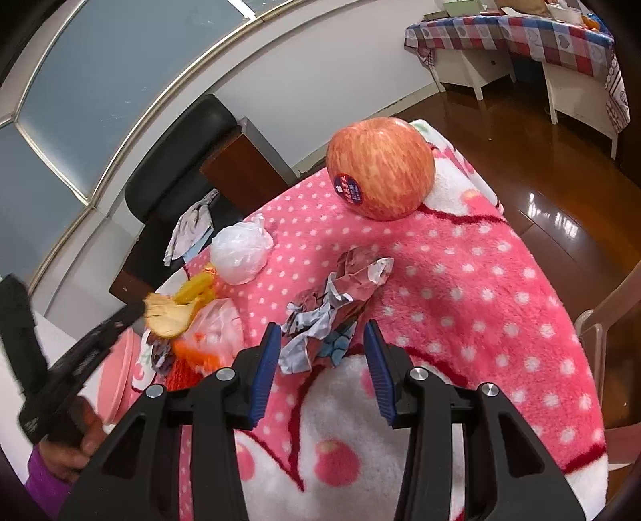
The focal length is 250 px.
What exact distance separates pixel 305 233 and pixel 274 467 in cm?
20.4

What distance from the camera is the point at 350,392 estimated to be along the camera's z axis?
0.422ft

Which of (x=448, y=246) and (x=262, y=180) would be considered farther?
(x=262, y=180)

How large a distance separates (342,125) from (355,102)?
0.18 metres

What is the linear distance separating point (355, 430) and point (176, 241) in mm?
1057

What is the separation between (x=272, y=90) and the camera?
112.4 centimetres

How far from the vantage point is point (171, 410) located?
61 mm

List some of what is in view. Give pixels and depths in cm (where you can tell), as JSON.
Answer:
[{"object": "apple", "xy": [381, 168], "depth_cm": 14.6}, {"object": "dried orange peel", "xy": [166, 316], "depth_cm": 19.7}, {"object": "crumpled printed wrapper", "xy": [336, 296], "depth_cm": 12.9}, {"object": "crumpled white plastic bag", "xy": [240, 252], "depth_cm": 21.8}, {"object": "clear wrapper", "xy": [216, 328]}]

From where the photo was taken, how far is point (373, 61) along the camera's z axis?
110.4 centimetres

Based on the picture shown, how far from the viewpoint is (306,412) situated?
13.6cm

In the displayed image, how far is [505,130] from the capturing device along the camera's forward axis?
31.15 inches

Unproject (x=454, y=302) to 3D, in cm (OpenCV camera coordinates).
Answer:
(7.3, 2.1, 12.1)

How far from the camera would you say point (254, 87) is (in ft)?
3.55

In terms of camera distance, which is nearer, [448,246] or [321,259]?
[448,246]

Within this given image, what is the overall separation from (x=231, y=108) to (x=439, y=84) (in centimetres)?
136.8

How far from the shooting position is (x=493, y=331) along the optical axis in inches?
3.91

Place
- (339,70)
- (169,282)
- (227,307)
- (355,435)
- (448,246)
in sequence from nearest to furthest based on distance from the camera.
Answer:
(355,435)
(448,246)
(227,307)
(169,282)
(339,70)

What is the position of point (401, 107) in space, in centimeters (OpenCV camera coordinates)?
(52.9, -103.7, 133.9)
